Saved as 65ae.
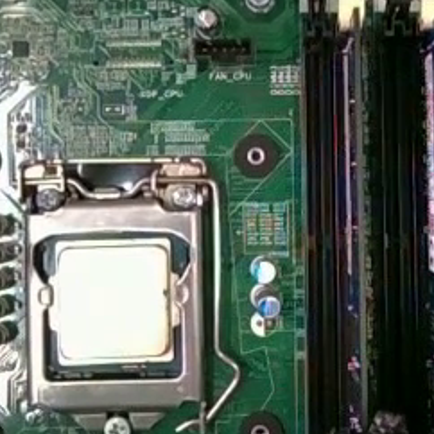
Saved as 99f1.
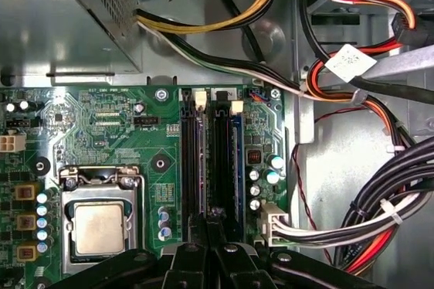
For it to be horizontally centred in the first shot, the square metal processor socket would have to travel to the right.
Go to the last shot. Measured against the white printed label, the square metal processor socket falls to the left in the image.
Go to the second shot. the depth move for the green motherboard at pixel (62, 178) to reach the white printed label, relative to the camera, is closer
